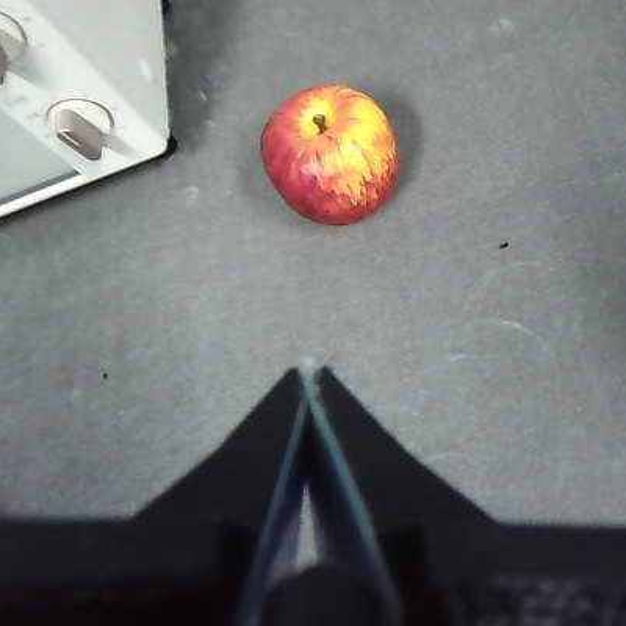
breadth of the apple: 70 mm.
